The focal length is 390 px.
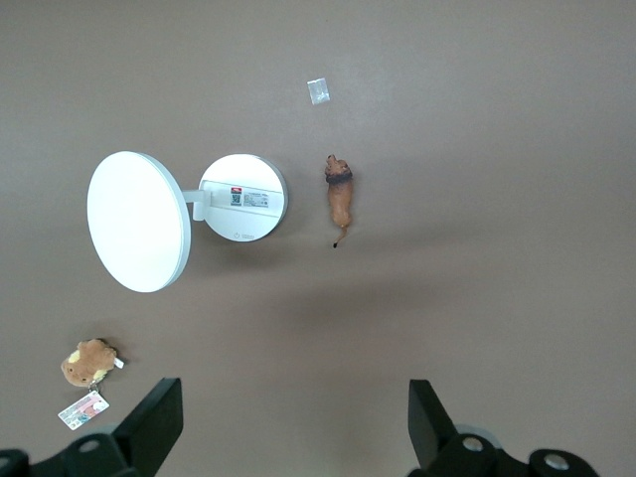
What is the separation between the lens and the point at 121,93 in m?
0.524

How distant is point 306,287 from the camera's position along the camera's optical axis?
22.33 inches

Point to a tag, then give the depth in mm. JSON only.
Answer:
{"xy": [83, 409], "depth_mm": 635}

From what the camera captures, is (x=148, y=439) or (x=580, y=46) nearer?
(x=148, y=439)

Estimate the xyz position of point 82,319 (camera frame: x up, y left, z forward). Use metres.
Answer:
(-0.121, 0.375, 0.602)

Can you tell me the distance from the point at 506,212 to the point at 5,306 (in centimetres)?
77.1

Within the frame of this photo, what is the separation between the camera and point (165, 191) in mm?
297

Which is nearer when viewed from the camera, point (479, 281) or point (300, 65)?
point (300, 65)

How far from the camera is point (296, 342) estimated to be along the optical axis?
587 millimetres

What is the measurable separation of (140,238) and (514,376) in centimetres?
55.1

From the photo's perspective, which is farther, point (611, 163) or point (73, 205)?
point (73, 205)

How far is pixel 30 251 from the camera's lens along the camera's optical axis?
582mm

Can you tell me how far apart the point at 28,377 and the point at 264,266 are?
0.447m

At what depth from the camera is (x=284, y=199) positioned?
51.5 centimetres

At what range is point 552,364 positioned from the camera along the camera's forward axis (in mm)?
569

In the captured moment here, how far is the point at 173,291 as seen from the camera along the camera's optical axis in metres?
0.582

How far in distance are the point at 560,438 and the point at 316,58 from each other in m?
0.671

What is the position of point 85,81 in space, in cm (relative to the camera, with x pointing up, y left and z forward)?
(22.1, 32.3, 52.4)
